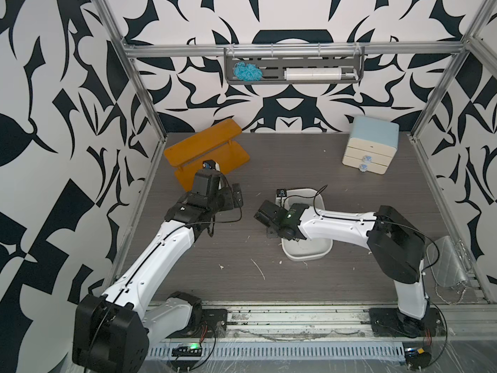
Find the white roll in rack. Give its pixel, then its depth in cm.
(290, 74), 91.7 cm
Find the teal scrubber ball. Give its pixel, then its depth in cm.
(243, 70), 92.1 cm
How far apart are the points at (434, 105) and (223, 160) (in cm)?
91.0
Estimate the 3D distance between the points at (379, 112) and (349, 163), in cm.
29.7
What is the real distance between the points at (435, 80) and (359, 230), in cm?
83.8
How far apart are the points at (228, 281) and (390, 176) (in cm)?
72.5
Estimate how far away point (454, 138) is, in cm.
101.0
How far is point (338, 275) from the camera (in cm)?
84.1
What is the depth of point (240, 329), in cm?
74.6
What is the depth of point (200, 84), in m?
1.067
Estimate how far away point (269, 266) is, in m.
0.855
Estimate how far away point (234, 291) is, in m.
0.814
